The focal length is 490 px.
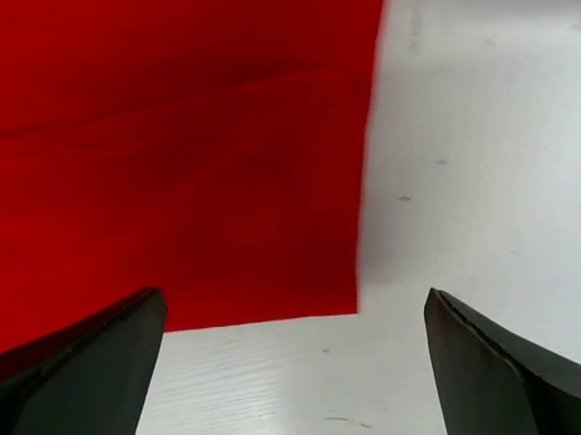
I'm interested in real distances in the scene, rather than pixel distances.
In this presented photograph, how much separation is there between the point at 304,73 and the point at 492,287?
15.2 centimetres

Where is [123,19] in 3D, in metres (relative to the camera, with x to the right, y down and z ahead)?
(-0.051, -0.060, 0.154)

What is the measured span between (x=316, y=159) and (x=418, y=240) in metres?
0.068

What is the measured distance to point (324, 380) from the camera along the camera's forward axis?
0.896 ft

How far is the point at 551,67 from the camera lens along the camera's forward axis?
184 mm

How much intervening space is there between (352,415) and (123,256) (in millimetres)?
178

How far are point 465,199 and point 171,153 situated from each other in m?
0.127

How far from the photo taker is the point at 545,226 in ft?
0.749

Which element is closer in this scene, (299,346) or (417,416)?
(299,346)

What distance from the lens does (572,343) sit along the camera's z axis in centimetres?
28.4

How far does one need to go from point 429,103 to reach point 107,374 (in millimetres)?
145

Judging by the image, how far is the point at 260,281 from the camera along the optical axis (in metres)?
0.222

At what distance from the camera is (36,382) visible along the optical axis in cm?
8.2

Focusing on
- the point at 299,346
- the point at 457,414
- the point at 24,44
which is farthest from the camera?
the point at 299,346

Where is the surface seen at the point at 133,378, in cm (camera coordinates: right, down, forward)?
(-4.0, 4.1, 12.5)

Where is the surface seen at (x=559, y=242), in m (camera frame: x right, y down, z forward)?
(0.134, 0.013, 0.235)

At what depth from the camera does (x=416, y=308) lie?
249 mm

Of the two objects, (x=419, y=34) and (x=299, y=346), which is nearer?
(x=419, y=34)

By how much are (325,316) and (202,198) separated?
9.2 centimetres

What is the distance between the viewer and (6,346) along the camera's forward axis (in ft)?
0.739

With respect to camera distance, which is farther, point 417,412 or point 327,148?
point 417,412

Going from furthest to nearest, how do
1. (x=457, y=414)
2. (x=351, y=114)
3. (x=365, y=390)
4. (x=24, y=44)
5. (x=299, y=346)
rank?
(x=365, y=390) > (x=299, y=346) > (x=351, y=114) > (x=24, y=44) > (x=457, y=414)

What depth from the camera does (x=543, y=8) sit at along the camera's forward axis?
0.171m
